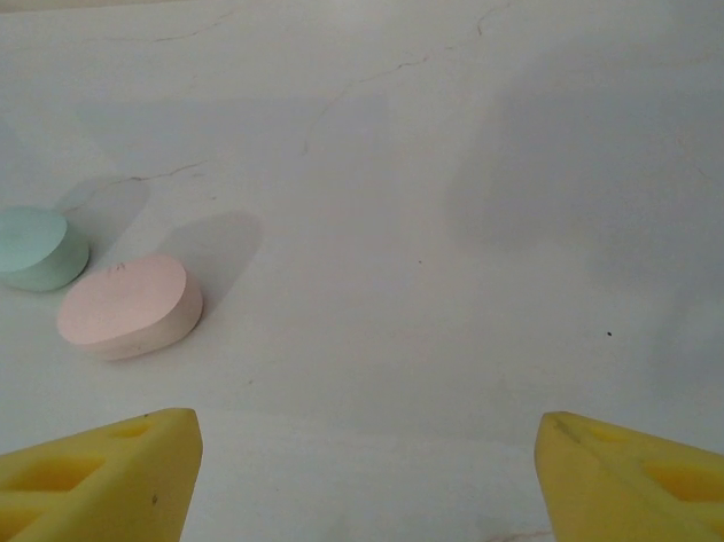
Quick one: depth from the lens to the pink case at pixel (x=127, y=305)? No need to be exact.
19 cm.

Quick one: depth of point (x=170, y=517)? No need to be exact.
8 cm.

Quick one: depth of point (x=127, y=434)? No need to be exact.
8 cm.

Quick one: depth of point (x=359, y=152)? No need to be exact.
26 cm.

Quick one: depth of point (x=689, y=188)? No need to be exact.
22 cm.

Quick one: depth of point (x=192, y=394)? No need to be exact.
19 cm.

